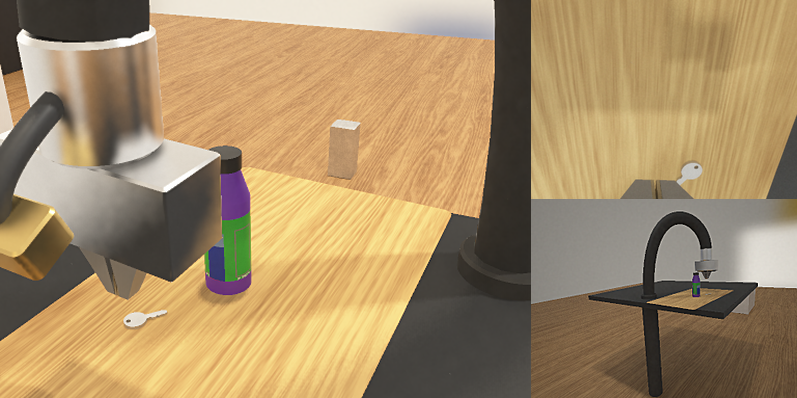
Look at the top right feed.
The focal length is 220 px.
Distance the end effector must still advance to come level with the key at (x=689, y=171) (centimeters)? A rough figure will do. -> 8
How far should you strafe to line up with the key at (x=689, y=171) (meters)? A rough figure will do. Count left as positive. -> -0.04
